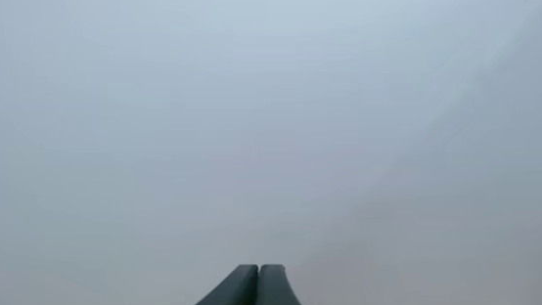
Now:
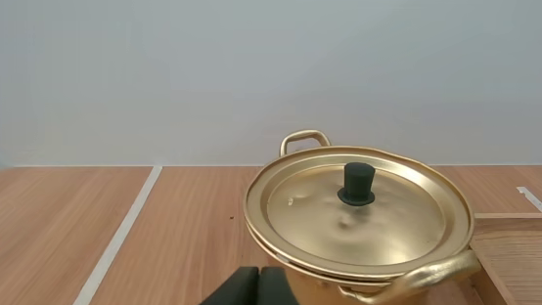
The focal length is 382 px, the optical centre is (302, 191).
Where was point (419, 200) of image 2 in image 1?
out of view
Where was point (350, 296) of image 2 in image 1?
out of view
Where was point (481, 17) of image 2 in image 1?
[379, 244]
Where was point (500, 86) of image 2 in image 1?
[410, 285]
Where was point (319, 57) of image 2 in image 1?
hidden
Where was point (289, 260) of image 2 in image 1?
out of view
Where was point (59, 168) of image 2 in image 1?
out of view
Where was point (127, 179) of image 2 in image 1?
out of view
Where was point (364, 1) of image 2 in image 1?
[289, 253]
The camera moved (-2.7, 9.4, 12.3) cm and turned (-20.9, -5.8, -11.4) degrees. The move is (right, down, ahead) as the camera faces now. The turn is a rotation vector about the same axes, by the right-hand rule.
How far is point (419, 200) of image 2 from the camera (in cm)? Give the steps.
Match in image 1: out of view, so can't triangulate
Estimated depth ≈ 29.4 cm
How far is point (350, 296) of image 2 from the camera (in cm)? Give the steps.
Match in image 1: out of view, so can't triangulate
Estimated depth ≈ 23.1 cm
